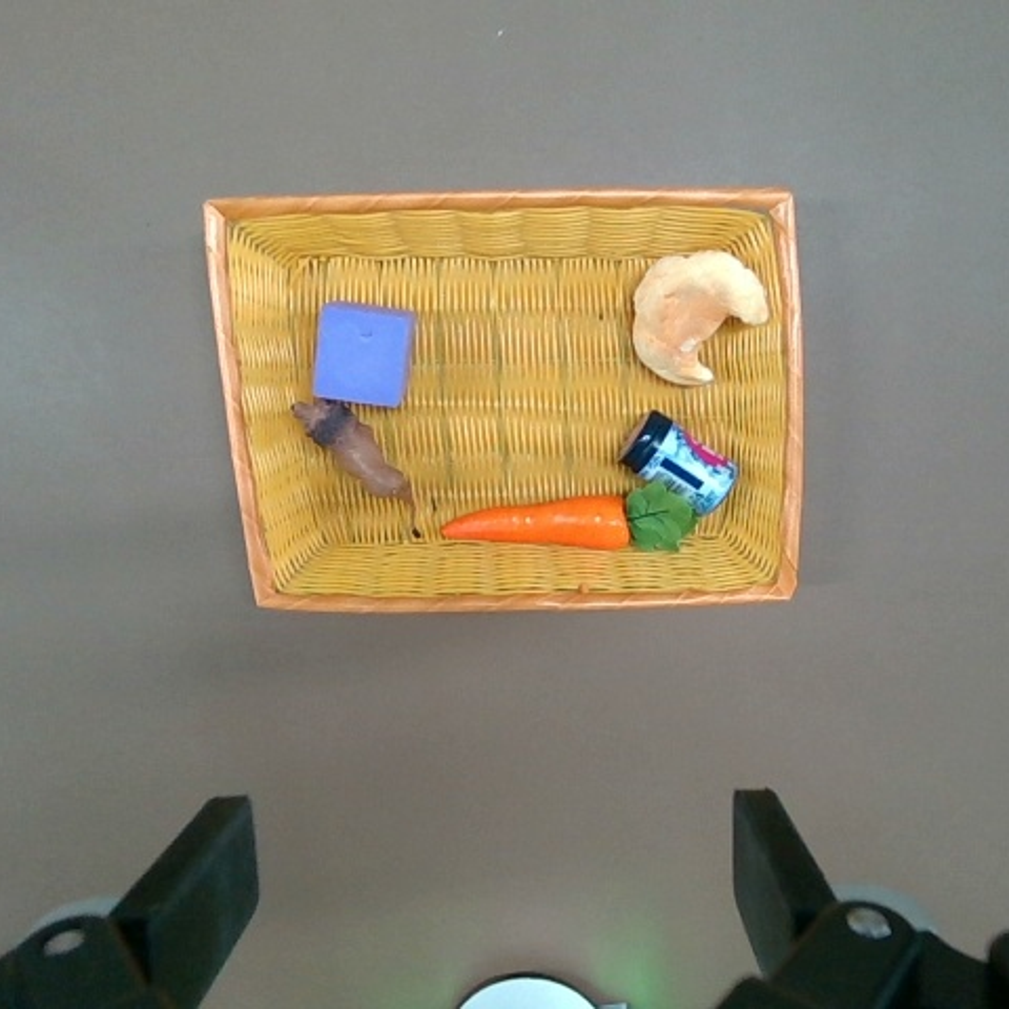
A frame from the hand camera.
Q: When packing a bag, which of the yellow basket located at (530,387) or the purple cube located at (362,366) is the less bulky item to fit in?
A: The purple cube
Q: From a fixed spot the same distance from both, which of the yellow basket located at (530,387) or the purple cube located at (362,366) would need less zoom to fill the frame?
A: The yellow basket
